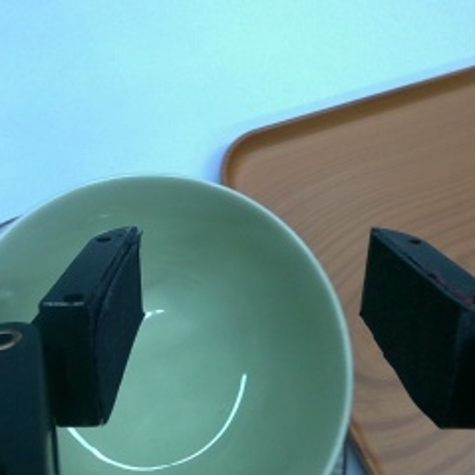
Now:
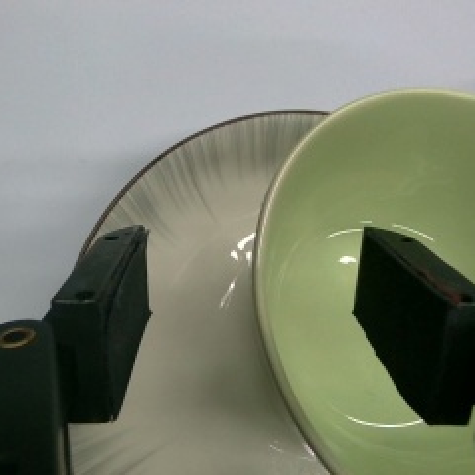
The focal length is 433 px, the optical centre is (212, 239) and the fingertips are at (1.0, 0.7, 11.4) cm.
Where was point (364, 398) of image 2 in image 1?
[148, 446]
